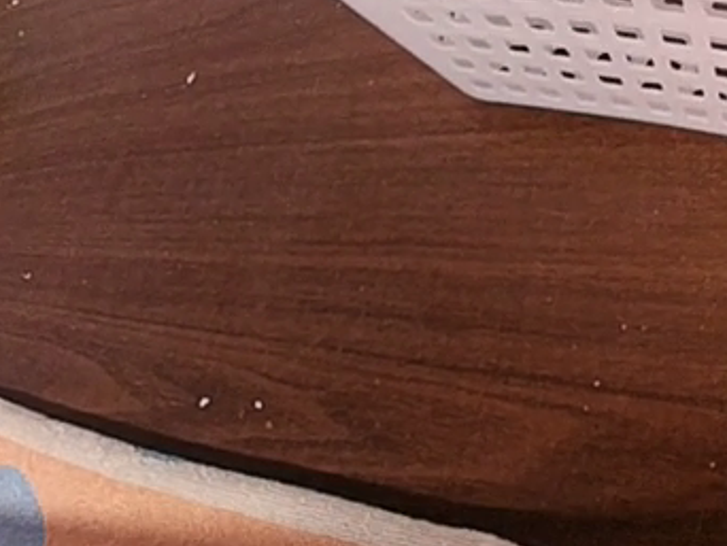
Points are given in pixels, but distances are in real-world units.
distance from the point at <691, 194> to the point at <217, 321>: 6 inches
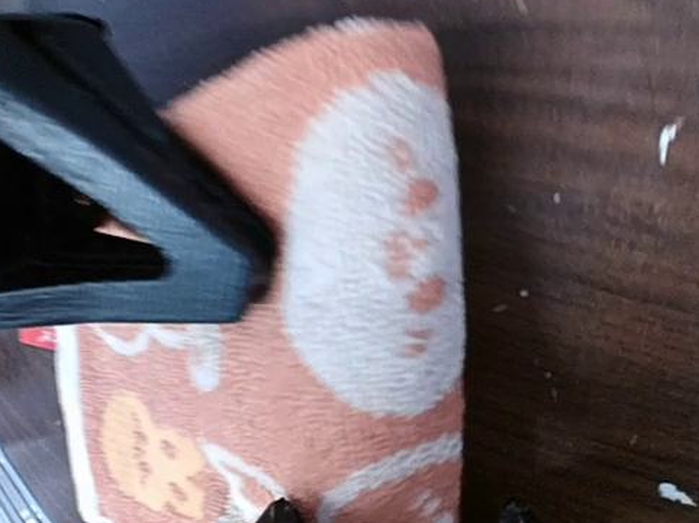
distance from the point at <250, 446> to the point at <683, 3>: 5 inches
